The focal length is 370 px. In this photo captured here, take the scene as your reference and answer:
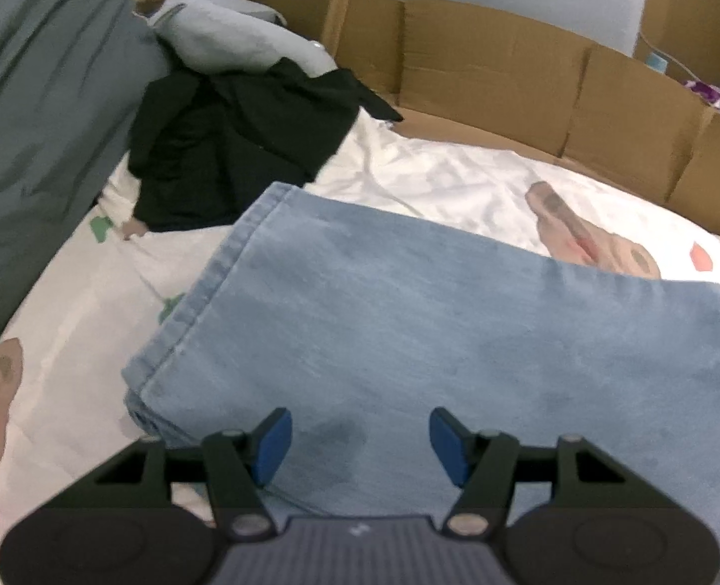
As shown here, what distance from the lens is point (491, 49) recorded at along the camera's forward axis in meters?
0.452

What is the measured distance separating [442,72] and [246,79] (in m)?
0.324

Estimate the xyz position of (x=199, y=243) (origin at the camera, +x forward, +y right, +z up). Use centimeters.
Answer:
(32.2, -14.9, 4.8)

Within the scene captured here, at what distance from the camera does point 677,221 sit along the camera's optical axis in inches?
15.92

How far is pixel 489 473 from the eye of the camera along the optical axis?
71 mm

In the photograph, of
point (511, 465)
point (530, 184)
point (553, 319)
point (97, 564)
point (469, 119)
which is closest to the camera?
point (97, 564)

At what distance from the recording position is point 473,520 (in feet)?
0.180

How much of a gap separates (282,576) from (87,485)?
51mm

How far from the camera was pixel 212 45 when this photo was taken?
348 millimetres

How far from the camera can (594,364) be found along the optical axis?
173 millimetres

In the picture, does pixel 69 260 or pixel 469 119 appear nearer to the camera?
pixel 69 260

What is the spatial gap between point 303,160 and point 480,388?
281 mm

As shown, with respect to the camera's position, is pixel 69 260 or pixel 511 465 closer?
pixel 511 465

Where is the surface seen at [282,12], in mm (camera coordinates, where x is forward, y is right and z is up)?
(509, -138, 499)

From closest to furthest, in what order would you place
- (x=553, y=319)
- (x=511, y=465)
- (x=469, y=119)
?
(x=511, y=465), (x=553, y=319), (x=469, y=119)

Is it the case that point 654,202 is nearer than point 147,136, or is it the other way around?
point 147,136

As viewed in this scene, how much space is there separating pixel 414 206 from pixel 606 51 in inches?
15.41

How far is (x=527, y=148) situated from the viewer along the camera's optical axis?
1.705 feet

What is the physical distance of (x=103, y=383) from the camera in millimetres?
234

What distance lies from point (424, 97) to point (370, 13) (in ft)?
0.582

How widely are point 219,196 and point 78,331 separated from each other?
0.187 meters

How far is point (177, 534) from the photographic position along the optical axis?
4.9 cm

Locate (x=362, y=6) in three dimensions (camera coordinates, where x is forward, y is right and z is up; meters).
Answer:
(0.473, 0.001, 0.471)
